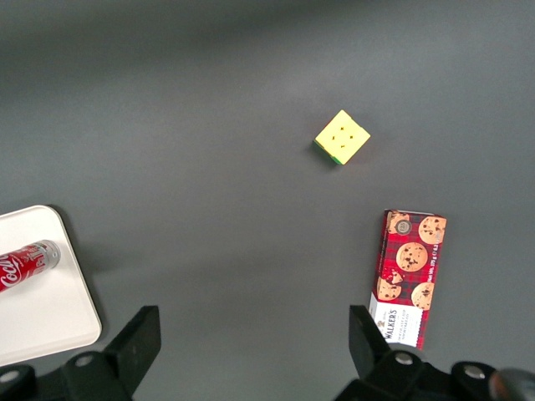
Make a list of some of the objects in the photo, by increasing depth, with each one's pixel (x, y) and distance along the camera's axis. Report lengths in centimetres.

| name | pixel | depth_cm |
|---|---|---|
| yellow sponge cube | [342, 138] | 46.2 |
| red cookie box | [407, 266] | 50.2 |
| red coca-cola bottle | [31, 260] | 51.2 |
| white tray | [53, 311] | 58.7 |

